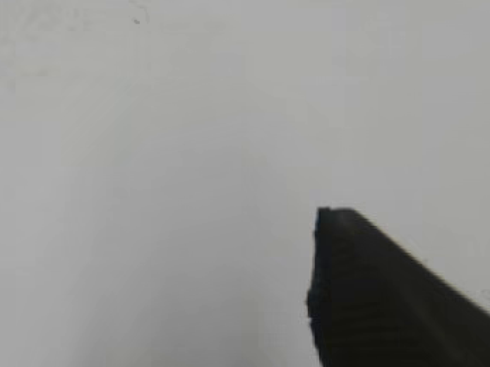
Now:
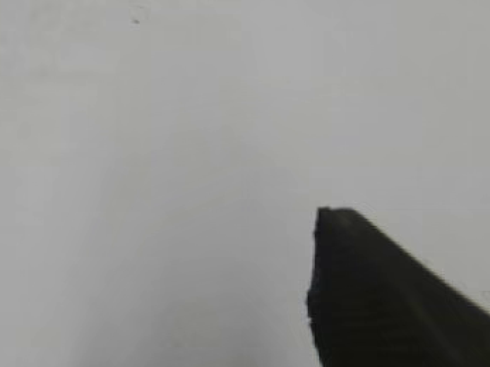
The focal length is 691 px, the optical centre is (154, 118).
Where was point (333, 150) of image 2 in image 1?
[334, 151]
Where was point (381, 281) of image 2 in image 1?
on the gripper
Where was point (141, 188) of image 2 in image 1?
[143, 188]
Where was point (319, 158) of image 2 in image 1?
[320, 159]
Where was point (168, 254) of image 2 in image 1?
[169, 255]
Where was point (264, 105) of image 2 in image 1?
[265, 105]
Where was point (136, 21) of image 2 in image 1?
[137, 22]
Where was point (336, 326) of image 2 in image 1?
on the gripper
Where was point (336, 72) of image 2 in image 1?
[337, 73]
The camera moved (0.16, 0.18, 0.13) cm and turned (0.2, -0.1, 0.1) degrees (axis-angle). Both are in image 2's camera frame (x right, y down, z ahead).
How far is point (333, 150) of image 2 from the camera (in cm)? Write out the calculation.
In image 1: (334, 151)
Lens distortion: small
Without the rotation = (334, 151) rotated by (-0.2, 0.1, -0.1) degrees = (335, 153)
Parallax in y = 153 - 150 = 3 px, too small to triangulate
Depth ~ 41.9 cm
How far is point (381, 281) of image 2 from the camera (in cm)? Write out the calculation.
In image 1: it moves with the camera, so can't triangulate
Depth ~ 9.3 cm
